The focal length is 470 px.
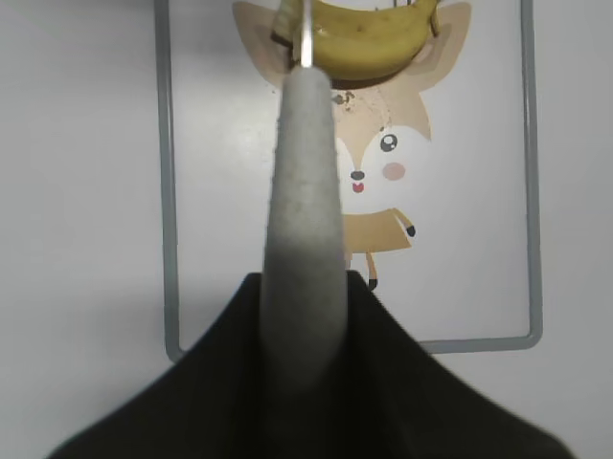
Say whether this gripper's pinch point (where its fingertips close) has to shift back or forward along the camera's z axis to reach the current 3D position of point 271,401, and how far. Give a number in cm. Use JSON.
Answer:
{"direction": "back", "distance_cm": 3.4}

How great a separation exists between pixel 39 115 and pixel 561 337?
0.336 m

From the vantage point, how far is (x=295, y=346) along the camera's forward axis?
87 mm

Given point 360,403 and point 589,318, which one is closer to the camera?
point 360,403

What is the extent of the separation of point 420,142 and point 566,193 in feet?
0.309

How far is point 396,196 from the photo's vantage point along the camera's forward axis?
0.917 ft

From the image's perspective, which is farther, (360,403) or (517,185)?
(517,185)

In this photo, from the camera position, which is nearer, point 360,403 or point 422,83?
point 360,403

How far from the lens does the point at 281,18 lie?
0.832 ft

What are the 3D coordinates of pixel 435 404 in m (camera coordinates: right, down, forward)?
(0.018, 0.027, 0.066)

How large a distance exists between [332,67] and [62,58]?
156 millimetres

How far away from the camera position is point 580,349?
290 millimetres

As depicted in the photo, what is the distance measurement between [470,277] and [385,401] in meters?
0.233

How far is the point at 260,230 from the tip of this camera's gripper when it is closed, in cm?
15.8

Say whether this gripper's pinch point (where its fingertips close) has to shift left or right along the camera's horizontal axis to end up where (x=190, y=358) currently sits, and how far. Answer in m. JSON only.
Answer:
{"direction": "left", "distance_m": 0.019}

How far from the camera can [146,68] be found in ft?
0.899

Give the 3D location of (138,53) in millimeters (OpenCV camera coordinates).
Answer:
(-98, -92, 274)

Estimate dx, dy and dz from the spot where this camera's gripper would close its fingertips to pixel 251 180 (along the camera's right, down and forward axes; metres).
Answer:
(-0.032, -0.044, 0.155)

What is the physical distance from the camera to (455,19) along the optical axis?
0.914 ft

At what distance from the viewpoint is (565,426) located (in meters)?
0.290

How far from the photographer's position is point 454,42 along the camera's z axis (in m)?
0.279

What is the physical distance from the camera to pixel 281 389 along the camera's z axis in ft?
0.284

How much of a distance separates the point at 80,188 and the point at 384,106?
18.3cm

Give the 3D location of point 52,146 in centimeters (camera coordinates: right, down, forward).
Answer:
(-14.8, -3.8, 27.4)

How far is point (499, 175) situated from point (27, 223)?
0.912 feet
